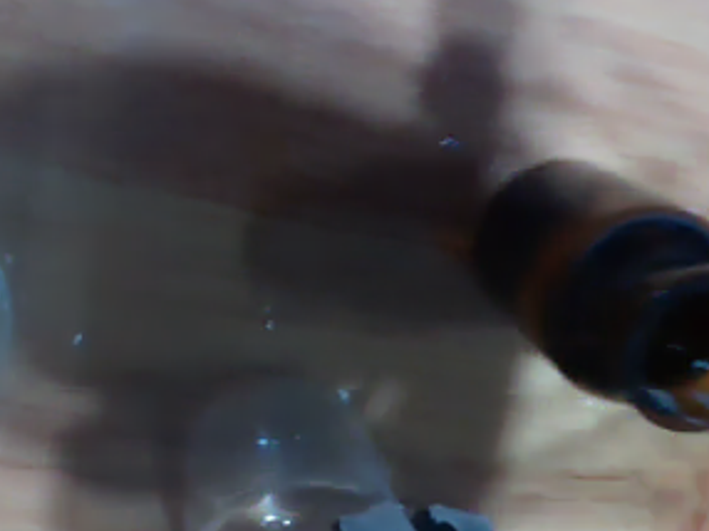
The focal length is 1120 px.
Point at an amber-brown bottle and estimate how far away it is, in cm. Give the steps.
Position in the image: (623, 284)
Edges: (583, 386), (674, 204)
Size in the image = sqrt((674 - 583)^2 + (386 - 204)^2) = 203 px
True size: about 5.3 cm
Depth = focal length * true size / size in the image = 1120 * 5.3 / 203 = 29.2 cm
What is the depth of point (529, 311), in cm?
31.5
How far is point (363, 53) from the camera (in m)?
0.344
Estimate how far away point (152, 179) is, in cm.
35.2
